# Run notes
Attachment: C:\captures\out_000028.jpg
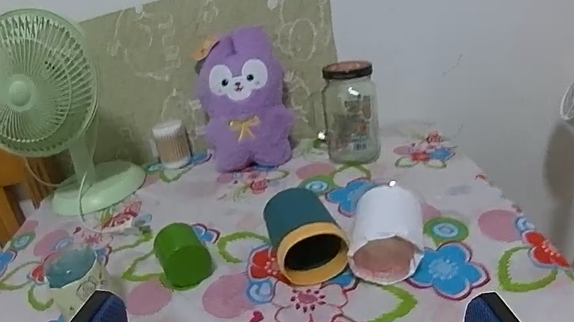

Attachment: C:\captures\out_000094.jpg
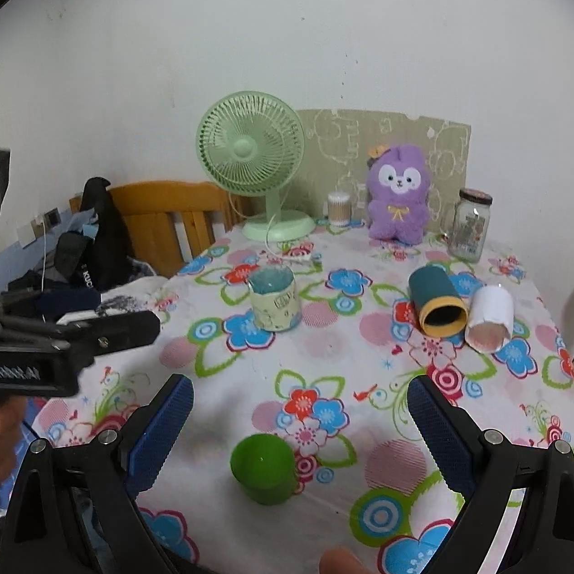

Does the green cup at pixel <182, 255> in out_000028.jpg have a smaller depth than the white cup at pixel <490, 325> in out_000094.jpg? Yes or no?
no
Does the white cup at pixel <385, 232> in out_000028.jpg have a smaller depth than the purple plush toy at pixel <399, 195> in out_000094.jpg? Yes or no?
yes
